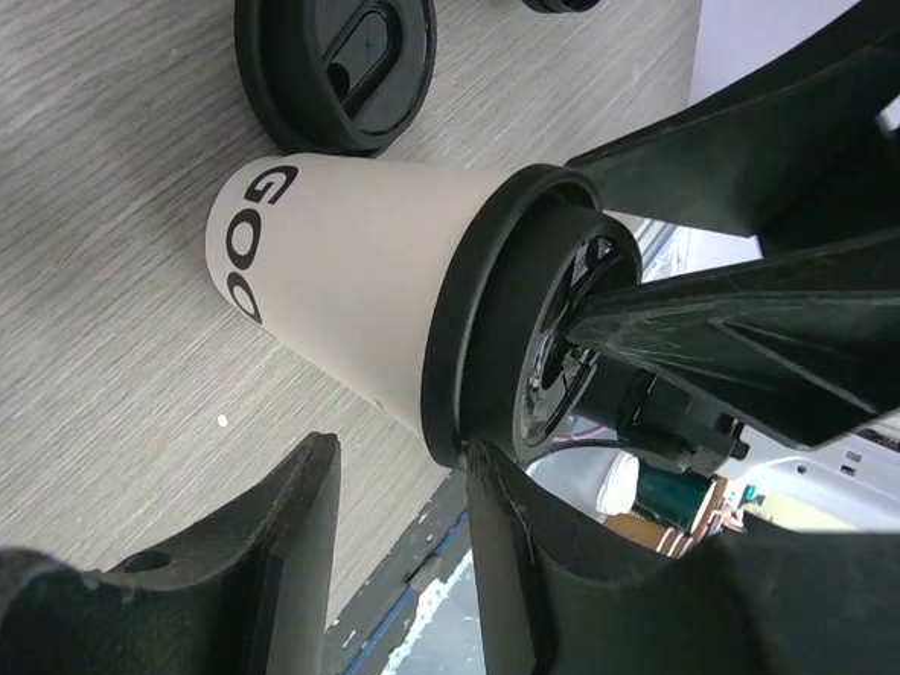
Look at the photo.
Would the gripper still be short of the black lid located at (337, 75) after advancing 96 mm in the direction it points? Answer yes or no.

Yes

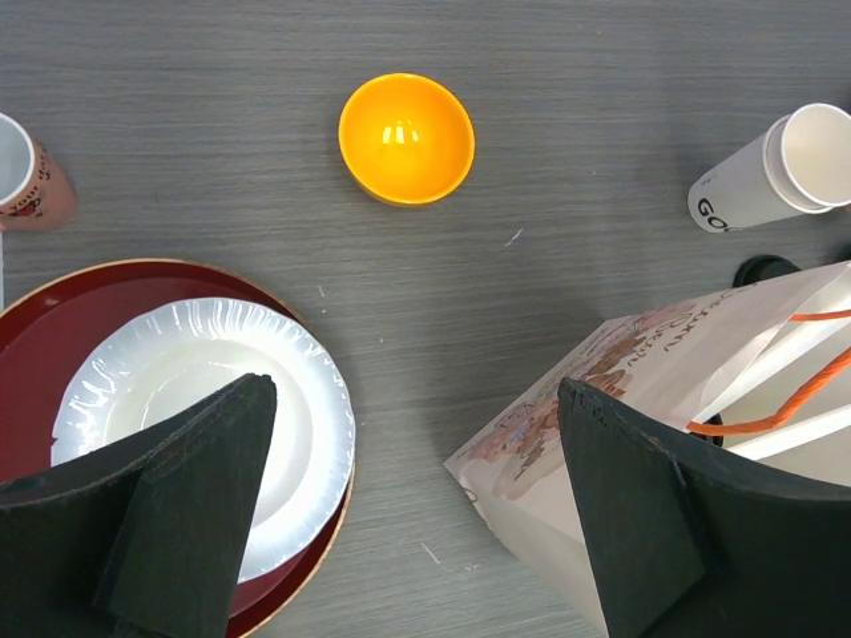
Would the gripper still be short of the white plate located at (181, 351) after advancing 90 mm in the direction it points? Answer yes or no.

Yes

